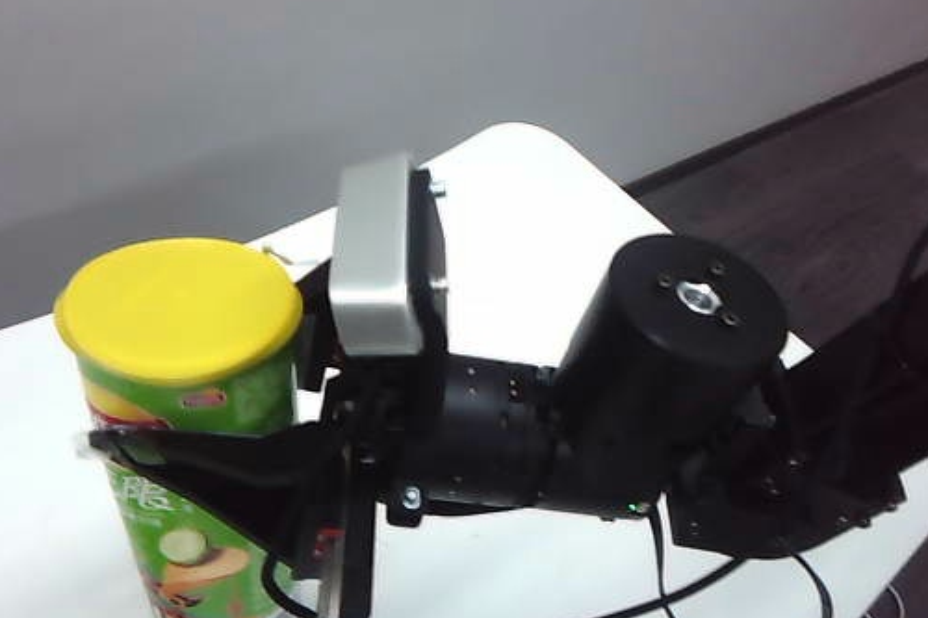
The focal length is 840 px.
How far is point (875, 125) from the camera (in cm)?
223.3
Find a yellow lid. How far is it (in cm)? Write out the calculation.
Location: (164, 310)
Opposite edges: (54, 311), (299, 311)
Span in pixels = 299 − 54 = 245 px
Real span ≈ 7.4 cm
Depth = focal length × real span ÷ span in pixels = 840 × 7.4 ÷ 245 = 25.4 cm
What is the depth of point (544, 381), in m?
0.296
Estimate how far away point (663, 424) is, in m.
0.268
